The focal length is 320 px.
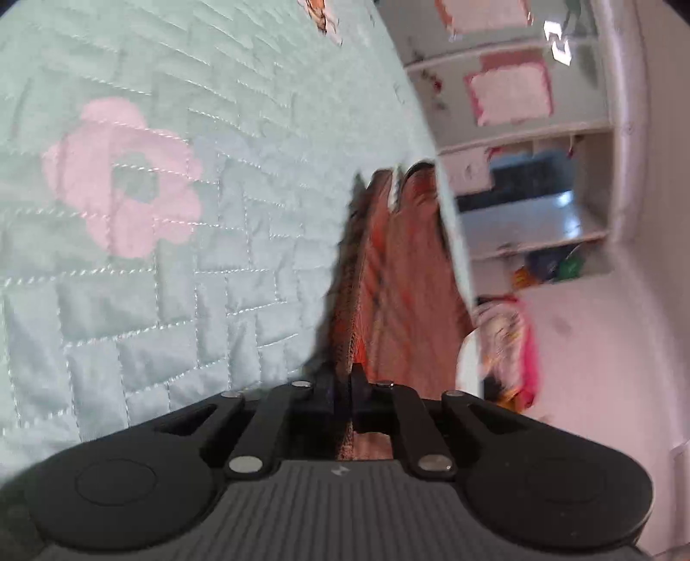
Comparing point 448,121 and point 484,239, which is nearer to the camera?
point 448,121

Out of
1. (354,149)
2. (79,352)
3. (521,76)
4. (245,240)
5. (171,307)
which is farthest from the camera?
(521,76)

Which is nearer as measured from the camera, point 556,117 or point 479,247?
point 556,117

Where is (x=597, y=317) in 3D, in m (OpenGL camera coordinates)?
(2.127, -0.198, -2.006)

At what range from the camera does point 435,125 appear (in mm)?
2025

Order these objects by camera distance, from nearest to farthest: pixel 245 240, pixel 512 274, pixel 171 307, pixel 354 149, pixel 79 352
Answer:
pixel 79 352 < pixel 171 307 < pixel 245 240 < pixel 354 149 < pixel 512 274

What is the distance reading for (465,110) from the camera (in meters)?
1.883

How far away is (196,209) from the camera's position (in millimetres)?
100

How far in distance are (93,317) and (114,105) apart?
6.7cm

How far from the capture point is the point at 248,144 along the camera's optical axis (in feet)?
0.429

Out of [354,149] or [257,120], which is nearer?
[257,120]

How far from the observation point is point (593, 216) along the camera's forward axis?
235.6cm

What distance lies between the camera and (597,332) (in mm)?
1948

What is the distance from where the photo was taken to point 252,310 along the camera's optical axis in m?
0.117

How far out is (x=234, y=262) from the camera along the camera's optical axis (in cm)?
11.4

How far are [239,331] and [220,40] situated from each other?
146mm

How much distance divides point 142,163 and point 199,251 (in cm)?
3.6

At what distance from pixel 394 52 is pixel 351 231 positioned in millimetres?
913

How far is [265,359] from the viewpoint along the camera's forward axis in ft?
0.394

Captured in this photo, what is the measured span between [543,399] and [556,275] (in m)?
1.196

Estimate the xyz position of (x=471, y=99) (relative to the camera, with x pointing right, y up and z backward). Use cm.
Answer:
(92.0, 135.6, -180.4)

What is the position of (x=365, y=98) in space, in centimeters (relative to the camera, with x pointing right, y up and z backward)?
(3.0, 23.3, -33.3)

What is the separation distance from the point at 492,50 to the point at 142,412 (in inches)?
94.83
